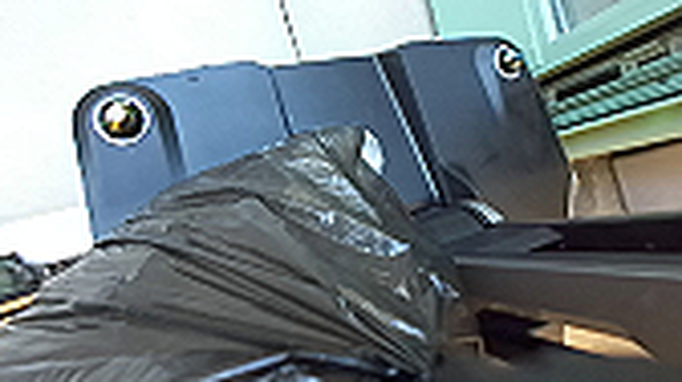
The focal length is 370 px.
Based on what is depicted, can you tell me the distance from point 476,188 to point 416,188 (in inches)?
3.35

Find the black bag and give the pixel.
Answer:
[253,237]

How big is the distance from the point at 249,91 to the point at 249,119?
0.04 m

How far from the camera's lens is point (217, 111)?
0.43 metres

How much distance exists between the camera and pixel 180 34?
0.71 meters

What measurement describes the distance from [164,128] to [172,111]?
23 millimetres

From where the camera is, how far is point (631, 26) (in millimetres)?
593

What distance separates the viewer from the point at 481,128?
0.54 meters

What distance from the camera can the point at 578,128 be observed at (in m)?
0.73

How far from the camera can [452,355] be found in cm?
13.5

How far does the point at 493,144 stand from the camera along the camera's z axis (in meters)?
0.54

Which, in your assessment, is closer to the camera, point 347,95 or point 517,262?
point 517,262

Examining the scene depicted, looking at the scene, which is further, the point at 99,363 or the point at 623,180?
the point at 623,180

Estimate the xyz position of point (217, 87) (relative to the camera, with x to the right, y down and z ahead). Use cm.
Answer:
(-14.7, -12.4, 43.8)

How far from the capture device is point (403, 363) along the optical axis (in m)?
0.13

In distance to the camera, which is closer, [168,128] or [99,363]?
[99,363]

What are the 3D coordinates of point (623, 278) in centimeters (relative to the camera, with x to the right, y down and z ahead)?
(9.7, 3.0, 12.6)

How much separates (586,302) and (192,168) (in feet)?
1.24
